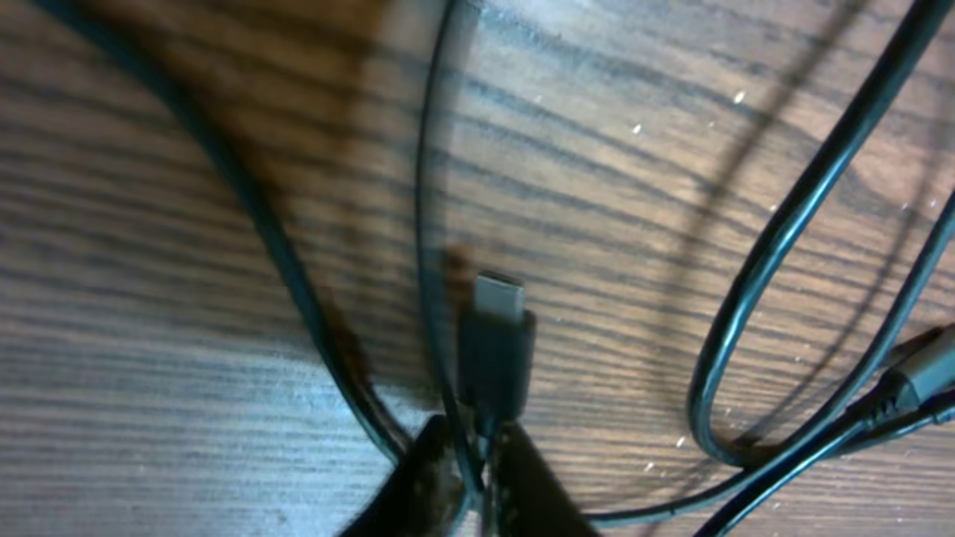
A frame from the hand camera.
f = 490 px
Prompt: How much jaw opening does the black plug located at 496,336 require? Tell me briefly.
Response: The width across the black plug located at 496,336 works out to 1.4 cm.

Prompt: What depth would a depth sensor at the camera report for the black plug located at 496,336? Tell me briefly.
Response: From the viewpoint of this photo, the black plug located at 496,336 is 9.2 cm away.

